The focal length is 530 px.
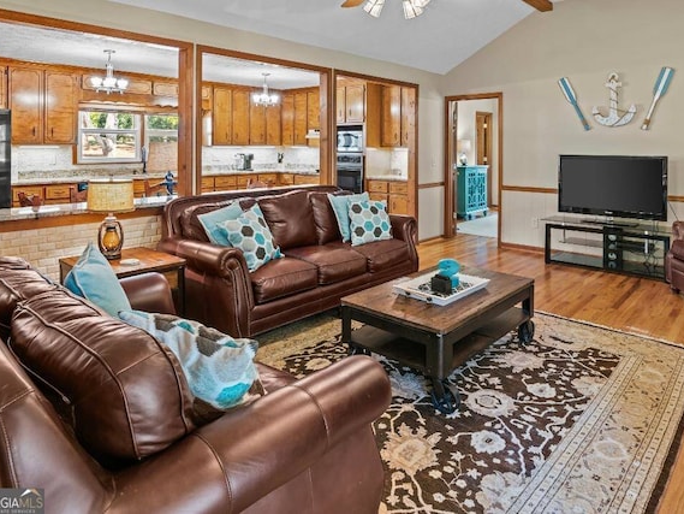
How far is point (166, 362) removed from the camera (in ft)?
3.99

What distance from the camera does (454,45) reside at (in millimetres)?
6754

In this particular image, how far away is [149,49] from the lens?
625cm

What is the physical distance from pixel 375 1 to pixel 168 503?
381 centimetres

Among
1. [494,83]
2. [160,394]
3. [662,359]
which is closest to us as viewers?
[160,394]

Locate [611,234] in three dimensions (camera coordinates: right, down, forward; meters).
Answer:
(2.96, -0.25, 5.71)

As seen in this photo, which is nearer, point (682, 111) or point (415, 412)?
point (415, 412)

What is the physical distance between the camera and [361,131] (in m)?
7.91

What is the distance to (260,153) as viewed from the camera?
9813mm

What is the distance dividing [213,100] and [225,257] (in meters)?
6.02

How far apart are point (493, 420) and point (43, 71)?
720cm

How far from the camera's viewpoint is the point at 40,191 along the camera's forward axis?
687 centimetres

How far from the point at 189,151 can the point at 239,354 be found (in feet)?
11.5

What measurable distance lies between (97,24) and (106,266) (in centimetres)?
273

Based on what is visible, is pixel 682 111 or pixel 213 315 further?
pixel 682 111

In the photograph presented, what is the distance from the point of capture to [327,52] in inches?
226

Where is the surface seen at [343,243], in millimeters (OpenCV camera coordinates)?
(12, -118, 4704)

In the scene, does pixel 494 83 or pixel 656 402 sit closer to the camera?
pixel 656 402

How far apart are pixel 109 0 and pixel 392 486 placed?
392cm

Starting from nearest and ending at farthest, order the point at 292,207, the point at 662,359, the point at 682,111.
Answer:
the point at 662,359
the point at 292,207
the point at 682,111

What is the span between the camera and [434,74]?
748cm

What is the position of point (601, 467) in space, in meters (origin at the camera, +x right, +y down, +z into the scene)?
(1.12, 0.90, 2.23)

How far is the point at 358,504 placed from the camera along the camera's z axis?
168 cm
